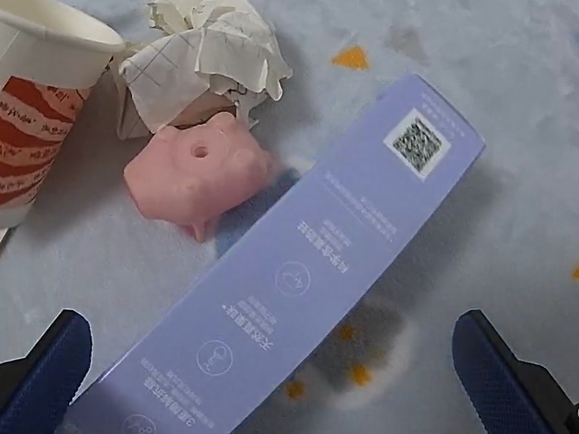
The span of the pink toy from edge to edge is 4.5 centimetres.
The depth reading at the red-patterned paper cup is 11.4 centimetres.
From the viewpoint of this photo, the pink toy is 14.0 centimetres away.
